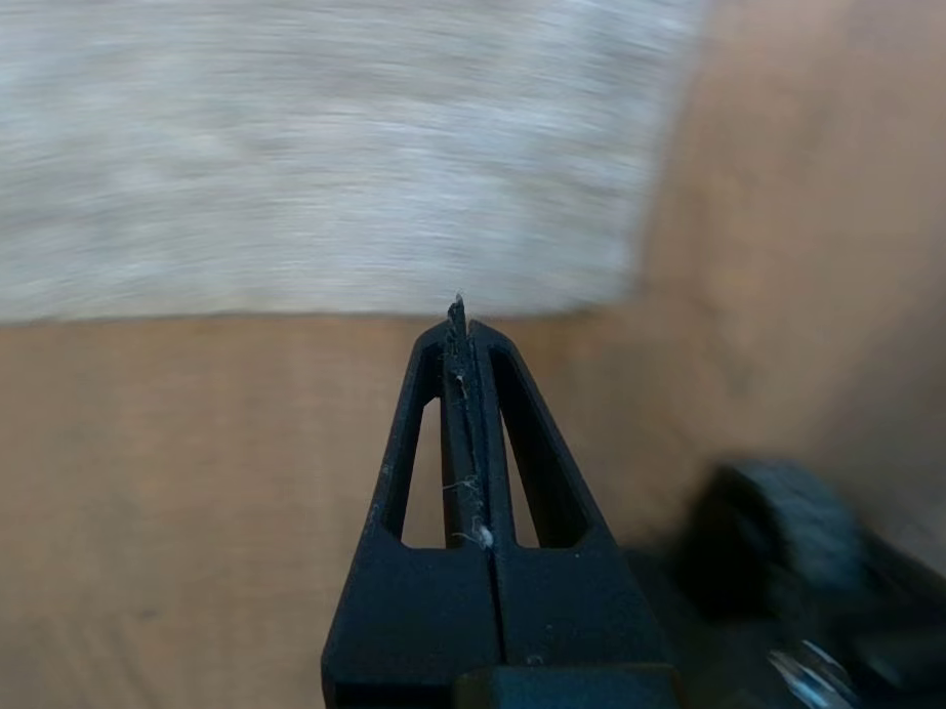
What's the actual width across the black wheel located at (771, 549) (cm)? 15.3 cm
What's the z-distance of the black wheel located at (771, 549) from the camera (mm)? 478 mm
